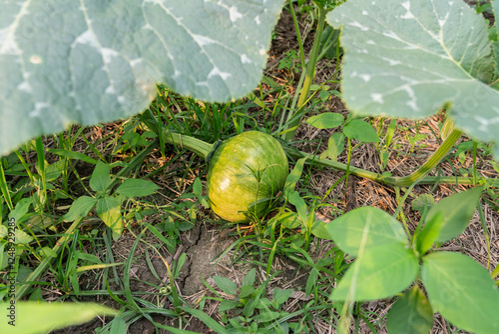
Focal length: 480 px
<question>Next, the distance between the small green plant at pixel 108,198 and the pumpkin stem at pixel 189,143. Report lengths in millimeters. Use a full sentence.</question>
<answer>From the small green plant at pixel 108,198 to the pumpkin stem at pixel 189,143 it is 187 millimeters.</answer>
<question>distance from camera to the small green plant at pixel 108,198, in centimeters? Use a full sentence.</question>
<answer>From the lens, the small green plant at pixel 108,198 is about 74.6 centimeters away.</answer>
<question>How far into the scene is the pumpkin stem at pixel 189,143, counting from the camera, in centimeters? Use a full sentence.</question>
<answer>Relative to the camera, the pumpkin stem at pixel 189,143 sits at a depth of 86.8 centimeters.</answer>
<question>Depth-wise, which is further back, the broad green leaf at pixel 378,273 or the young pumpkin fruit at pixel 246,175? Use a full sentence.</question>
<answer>From the camera's viewpoint, the farther of the broad green leaf at pixel 378,273 and the young pumpkin fruit at pixel 246,175 is the young pumpkin fruit.</answer>
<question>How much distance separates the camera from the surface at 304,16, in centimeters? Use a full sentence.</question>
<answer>Seen from the camera, the surface at 304,16 lies at a depth of 112.8 centimeters.</answer>
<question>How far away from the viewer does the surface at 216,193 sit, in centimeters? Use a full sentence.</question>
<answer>The surface at 216,193 appears at a camera distance of 80.1 centimeters.</answer>
